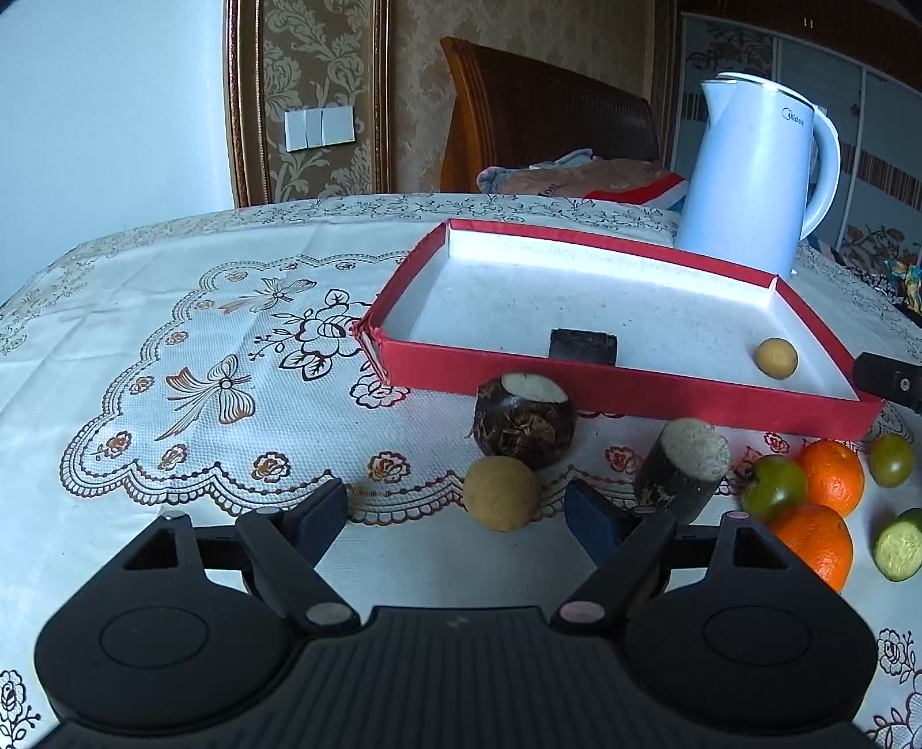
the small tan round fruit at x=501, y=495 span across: 28 mm
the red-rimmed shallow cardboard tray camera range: 287 mm
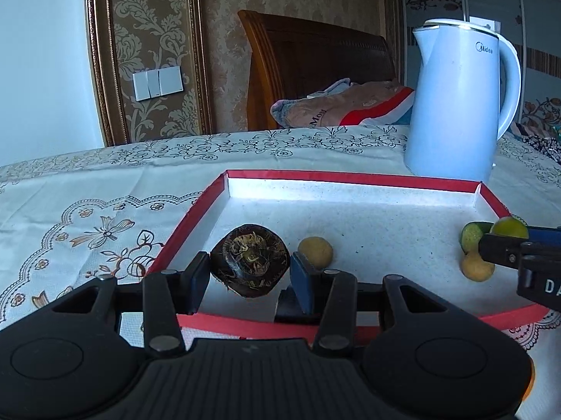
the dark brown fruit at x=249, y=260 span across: 38 mm
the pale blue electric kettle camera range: 302 mm
